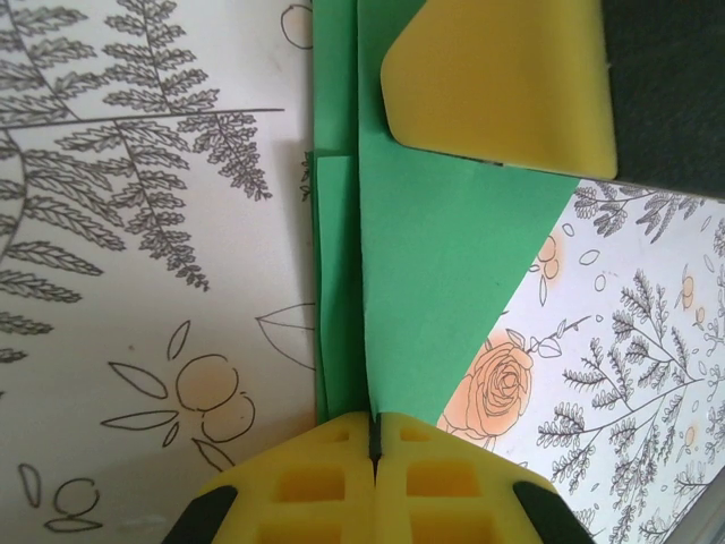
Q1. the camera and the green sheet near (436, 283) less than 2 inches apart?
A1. no

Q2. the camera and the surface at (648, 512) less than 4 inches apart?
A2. no

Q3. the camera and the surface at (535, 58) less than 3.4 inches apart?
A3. yes

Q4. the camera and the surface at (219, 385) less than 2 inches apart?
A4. no

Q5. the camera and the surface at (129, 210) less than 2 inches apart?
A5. no

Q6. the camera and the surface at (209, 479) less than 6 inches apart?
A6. yes

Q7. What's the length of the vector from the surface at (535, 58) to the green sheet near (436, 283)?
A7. 2.3 inches

